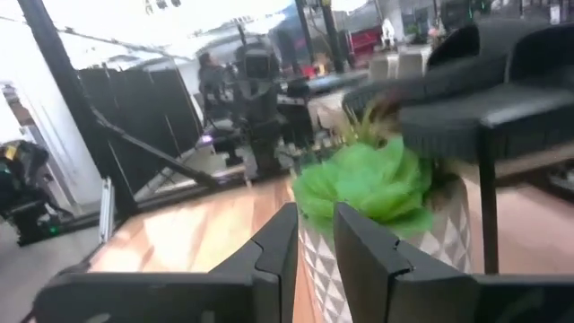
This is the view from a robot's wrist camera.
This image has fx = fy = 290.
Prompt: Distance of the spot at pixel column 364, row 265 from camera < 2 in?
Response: No

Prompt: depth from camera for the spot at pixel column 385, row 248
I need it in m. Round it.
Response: It's 0.07 m away.

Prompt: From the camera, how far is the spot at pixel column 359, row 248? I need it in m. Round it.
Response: 0.08 m.

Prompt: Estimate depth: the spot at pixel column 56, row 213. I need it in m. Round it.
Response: Estimated at 0.74 m.

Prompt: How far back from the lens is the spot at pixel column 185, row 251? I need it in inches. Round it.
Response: Looks like 19 in.

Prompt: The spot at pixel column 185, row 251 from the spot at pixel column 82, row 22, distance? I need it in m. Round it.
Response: Roughly 3.85 m in a straight line.

